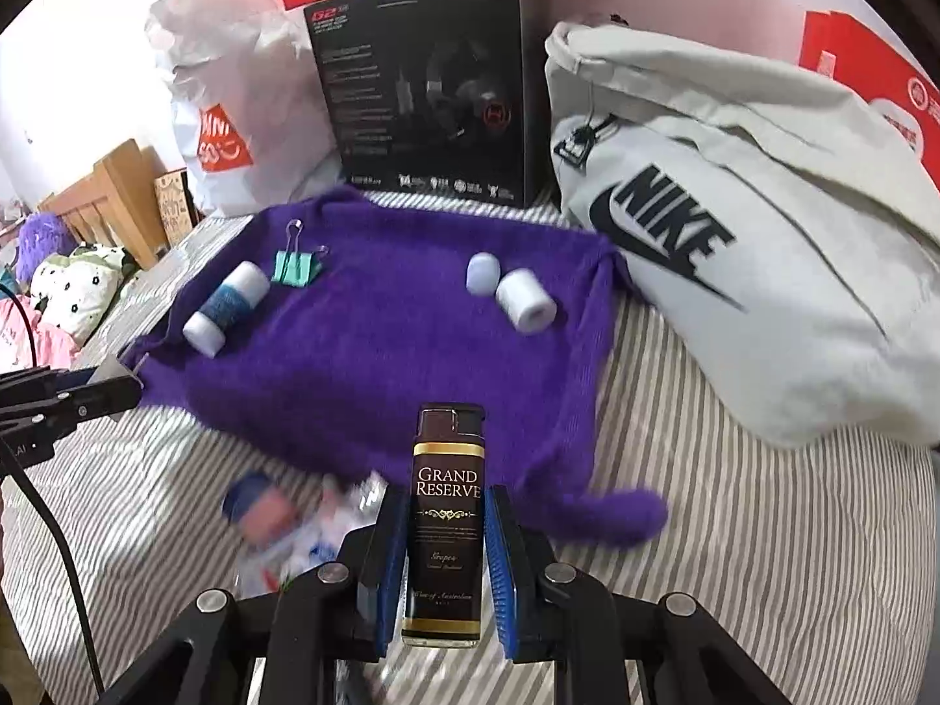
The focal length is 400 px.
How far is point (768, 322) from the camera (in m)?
0.153
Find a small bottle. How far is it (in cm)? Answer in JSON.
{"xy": [245, 286], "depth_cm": 27.9}
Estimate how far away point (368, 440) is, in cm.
22.4
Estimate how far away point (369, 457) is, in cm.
18.0
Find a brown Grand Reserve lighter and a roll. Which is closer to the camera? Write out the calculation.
Brown Grand Reserve lighter: pixel (443, 591), depth ≈ 10.5 cm
Roll: pixel (522, 298), depth ≈ 24.0 cm
Compare the depths: 10.5 < 24.0
Closer to the camera: brown Grand Reserve lighter
